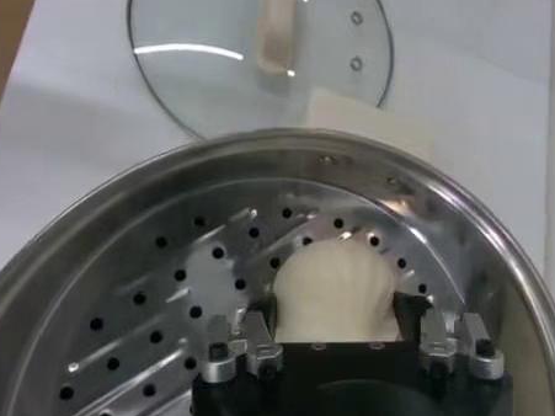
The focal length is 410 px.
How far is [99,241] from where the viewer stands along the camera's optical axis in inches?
8.72

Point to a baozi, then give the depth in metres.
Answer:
[335,292], 0.223 metres

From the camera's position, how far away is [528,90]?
0.493 metres

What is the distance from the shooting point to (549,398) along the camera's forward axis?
21.0cm

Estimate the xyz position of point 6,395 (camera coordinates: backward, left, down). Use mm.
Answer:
(-199, 125, 87)

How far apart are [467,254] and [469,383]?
11.3 cm

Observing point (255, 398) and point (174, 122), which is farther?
point (174, 122)

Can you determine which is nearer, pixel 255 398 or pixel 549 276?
pixel 255 398

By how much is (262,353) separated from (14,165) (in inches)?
13.33

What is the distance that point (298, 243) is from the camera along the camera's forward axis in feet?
0.851

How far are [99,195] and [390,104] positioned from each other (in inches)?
13.81

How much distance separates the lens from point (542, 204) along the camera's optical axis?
465 millimetres

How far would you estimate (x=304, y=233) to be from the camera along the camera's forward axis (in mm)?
261

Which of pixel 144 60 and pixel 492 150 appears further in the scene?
pixel 492 150

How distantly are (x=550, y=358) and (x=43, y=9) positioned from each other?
50.9 centimetres

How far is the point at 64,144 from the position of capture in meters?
0.393

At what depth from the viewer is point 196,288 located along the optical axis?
24.3 cm

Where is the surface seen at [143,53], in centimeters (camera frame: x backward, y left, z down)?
(-42.1, 13.3, -15.4)
